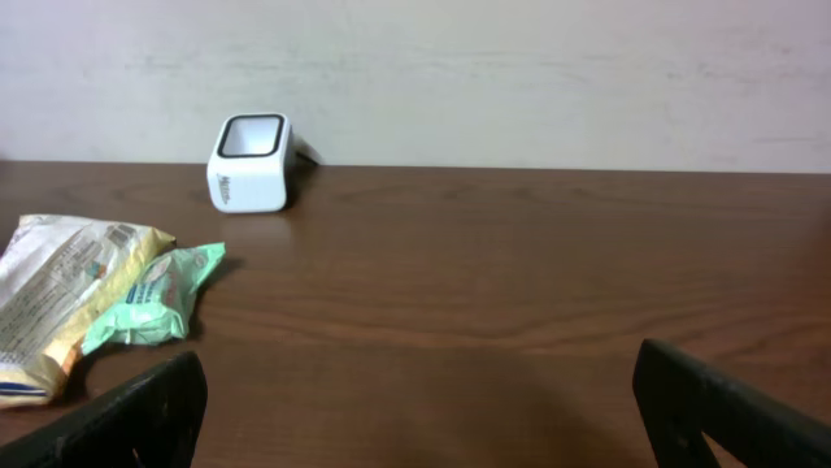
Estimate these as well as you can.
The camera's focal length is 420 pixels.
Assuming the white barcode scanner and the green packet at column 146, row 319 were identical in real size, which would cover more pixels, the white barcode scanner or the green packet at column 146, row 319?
the green packet
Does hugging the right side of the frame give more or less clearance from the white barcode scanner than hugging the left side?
more
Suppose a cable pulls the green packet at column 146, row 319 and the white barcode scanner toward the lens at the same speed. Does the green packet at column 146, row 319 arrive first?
yes
